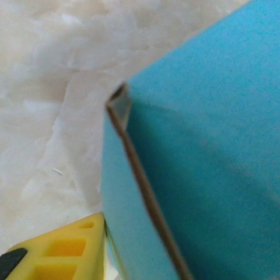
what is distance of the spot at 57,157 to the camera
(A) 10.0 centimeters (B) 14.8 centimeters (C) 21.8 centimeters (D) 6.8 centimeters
B
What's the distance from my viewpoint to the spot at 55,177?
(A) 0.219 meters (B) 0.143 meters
B
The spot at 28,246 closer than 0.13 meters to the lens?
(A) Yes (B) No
A
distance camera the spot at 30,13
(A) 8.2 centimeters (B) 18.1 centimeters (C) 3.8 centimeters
B
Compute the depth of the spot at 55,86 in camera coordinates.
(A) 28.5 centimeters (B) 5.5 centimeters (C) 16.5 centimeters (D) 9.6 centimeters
C
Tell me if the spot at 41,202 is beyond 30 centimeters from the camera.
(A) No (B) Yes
A
